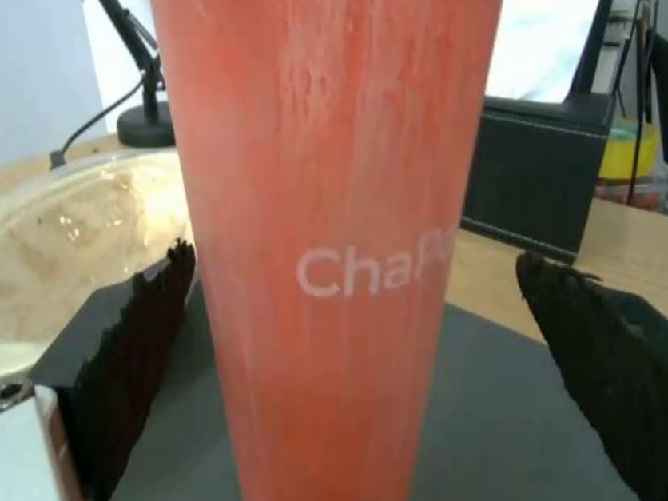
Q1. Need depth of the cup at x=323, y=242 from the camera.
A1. 3 in

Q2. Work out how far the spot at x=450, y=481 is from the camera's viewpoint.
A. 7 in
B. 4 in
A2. A. 7 in

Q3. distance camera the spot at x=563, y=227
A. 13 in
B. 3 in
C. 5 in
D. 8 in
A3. A. 13 in

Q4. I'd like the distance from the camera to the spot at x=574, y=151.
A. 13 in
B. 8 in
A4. A. 13 in

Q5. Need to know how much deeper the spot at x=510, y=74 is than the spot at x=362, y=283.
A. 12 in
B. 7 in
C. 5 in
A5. A. 12 in

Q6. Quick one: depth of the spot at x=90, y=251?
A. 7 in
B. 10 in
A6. B. 10 in

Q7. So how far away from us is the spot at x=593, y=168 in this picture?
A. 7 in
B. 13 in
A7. B. 13 in

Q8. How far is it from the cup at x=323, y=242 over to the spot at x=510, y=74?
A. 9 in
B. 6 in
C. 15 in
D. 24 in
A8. C. 15 in

